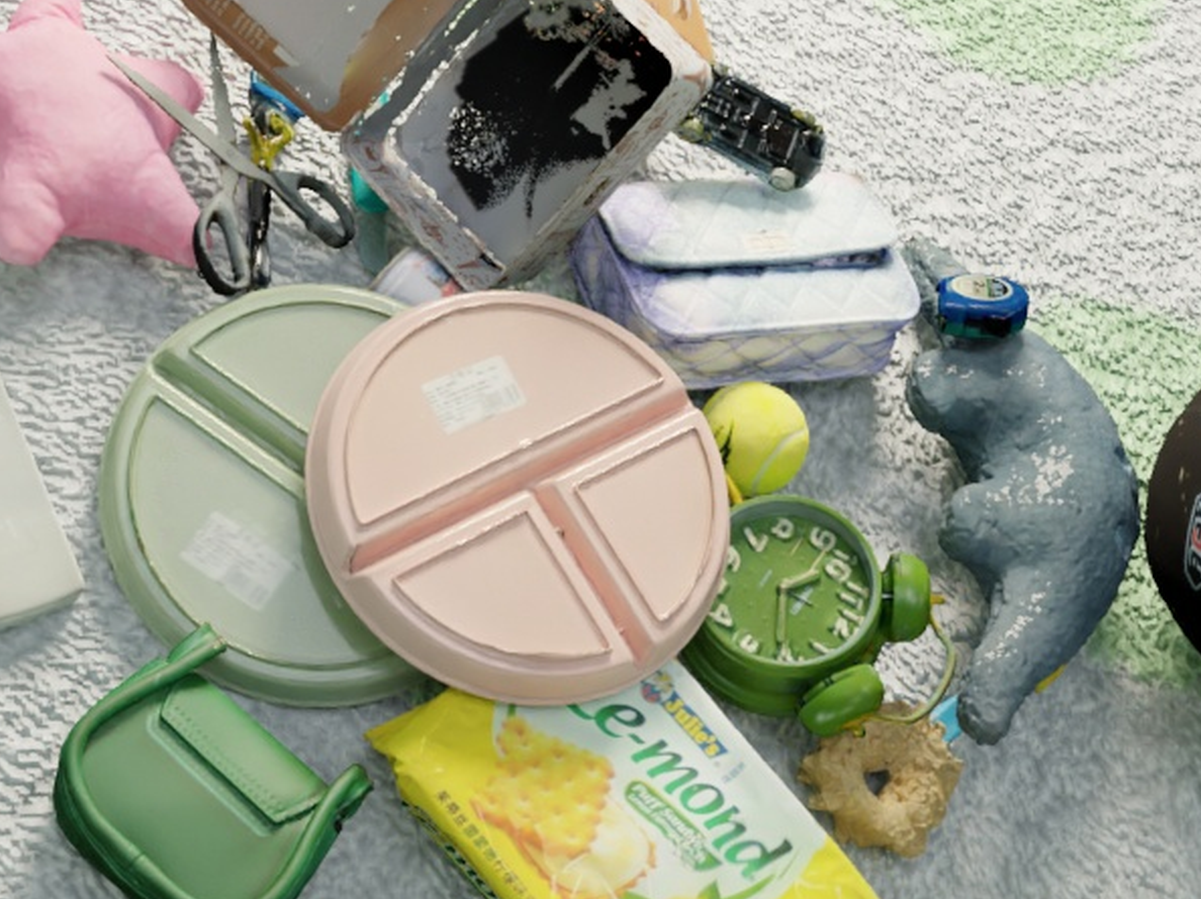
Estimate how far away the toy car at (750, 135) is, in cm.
109.8
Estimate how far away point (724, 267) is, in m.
1.067
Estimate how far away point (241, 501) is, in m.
0.953
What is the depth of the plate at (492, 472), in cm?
94.9
